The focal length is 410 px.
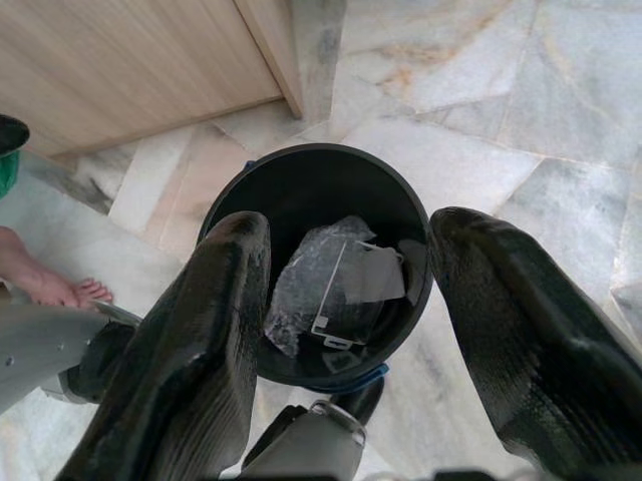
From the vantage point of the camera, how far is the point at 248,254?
0.073 meters

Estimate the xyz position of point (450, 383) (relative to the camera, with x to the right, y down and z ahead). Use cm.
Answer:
(20.8, 23.7, 64.2)

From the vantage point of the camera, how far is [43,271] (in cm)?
79.6

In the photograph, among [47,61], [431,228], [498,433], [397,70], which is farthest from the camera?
[397,70]

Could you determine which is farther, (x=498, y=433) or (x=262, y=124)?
(x=262, y=124)

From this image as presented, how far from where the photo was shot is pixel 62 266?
0.896 m

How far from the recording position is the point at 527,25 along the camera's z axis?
2.430ft

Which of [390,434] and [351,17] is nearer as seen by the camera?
[390,434]

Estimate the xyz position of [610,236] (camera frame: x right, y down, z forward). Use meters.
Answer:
(0.466, 0.005, 0.647)

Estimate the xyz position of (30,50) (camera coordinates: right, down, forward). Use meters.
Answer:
(-0.401, -0.254, 0.563)

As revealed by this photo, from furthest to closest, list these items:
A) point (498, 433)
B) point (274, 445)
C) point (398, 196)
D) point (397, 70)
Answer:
point (397, 70) > point (398, 196) > point (274, 445) > point (498, 433)

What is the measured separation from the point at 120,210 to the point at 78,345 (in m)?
0.601

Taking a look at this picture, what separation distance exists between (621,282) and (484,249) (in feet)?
2.356

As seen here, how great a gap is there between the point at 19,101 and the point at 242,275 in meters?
0.796

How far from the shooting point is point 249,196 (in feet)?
1.765

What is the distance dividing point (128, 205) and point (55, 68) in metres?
0.340

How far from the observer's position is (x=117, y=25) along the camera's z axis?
0.543 meters

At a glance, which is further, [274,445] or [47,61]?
[47,61]

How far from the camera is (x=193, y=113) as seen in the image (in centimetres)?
79.5

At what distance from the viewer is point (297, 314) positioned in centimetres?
60.0

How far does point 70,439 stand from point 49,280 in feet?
1.034

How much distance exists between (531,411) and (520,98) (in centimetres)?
78.0

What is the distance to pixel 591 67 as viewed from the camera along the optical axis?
2.304 ft
